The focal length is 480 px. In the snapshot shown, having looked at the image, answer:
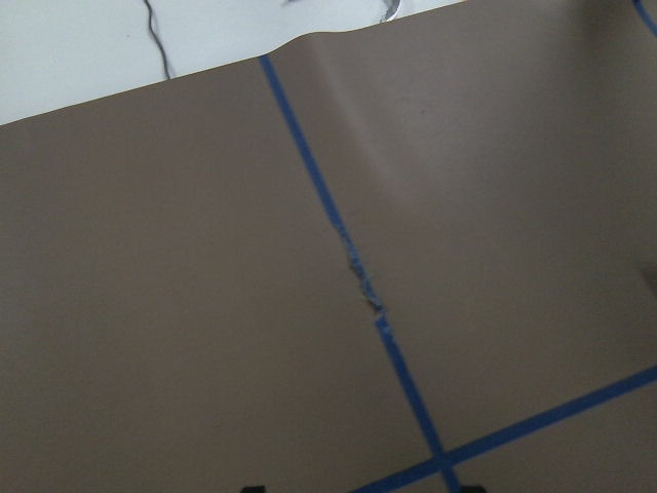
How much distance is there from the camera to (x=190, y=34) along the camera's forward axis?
62.1 cm

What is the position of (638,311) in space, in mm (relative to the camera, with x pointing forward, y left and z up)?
(384, -249, -50)

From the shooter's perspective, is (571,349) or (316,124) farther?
(316,124)

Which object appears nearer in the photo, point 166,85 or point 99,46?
point 166,85

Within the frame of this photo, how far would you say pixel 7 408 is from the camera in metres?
0.353

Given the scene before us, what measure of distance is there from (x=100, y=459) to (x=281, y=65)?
0.375 metres

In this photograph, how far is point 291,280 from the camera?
0.391 m

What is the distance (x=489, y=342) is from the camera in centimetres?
37.4

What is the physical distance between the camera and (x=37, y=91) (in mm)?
587

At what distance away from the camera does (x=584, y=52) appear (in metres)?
0.480

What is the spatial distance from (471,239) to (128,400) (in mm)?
300

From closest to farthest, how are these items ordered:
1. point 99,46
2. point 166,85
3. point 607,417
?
1. point 607,417
2. point 166,85
3. point 99,46

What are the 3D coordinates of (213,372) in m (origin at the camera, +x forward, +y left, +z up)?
(0.364, 0.088, -0.094)

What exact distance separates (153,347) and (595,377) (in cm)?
34.1

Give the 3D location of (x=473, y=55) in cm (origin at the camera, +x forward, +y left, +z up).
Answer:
(47.7, -14.5, 19.3)

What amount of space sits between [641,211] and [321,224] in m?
0.278

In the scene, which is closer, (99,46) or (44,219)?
(44,219)

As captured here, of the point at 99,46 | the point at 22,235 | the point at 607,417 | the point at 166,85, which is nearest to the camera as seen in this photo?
the point at 607,417

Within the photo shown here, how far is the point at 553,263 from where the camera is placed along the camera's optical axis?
1.308ft

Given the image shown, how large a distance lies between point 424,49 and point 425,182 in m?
0.151

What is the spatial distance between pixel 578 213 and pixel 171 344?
358mm

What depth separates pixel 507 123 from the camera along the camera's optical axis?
448mm

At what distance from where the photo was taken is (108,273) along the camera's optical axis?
391mm
